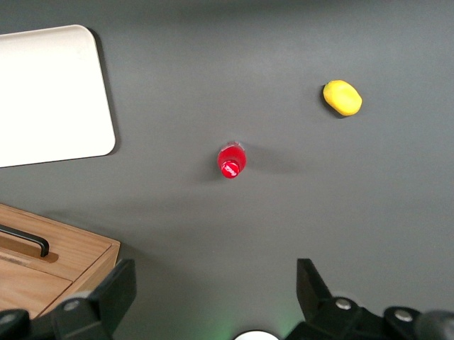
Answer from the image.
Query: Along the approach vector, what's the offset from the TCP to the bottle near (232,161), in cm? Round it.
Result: 32cm
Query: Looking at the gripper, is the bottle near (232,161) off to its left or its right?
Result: right
